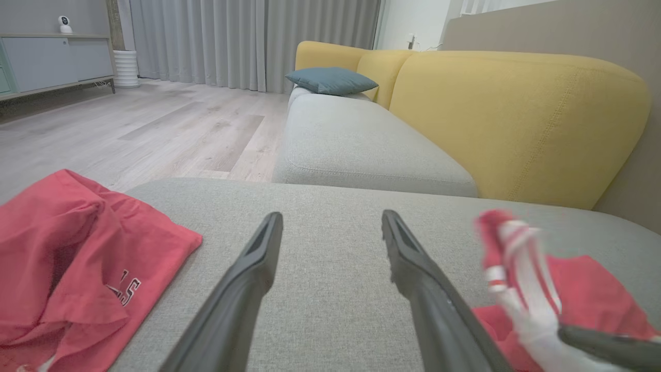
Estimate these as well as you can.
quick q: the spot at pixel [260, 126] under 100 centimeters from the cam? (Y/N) N
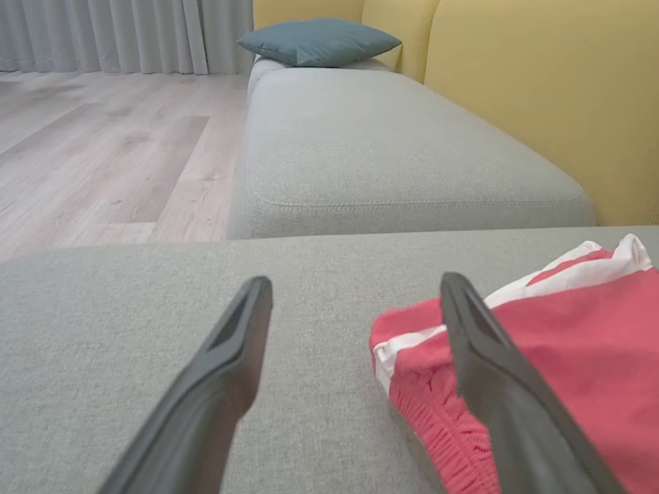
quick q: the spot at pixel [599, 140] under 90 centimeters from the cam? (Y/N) Y
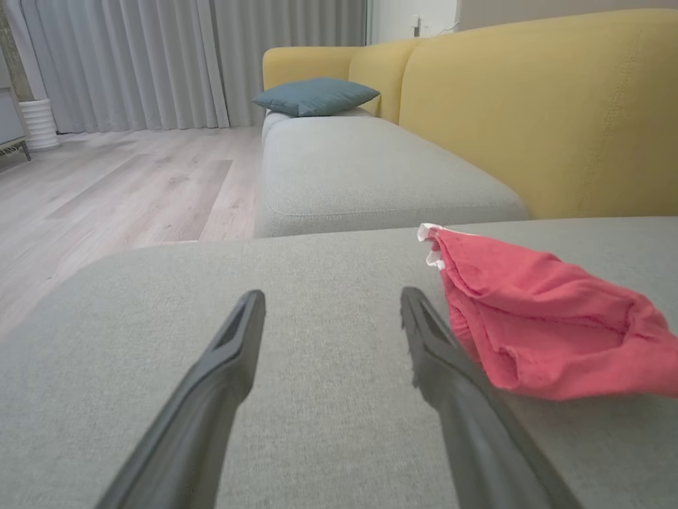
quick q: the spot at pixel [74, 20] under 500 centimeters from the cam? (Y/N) Y
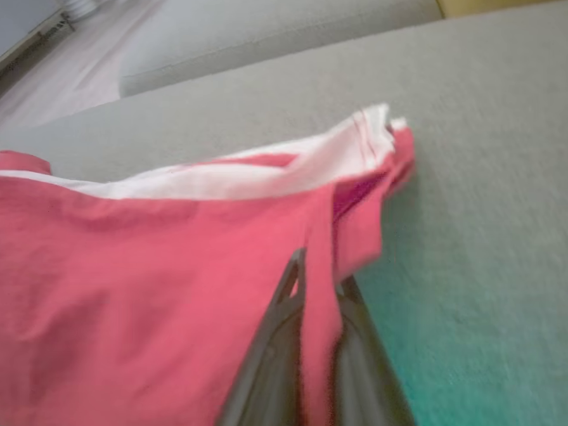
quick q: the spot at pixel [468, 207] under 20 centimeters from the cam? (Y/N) Y
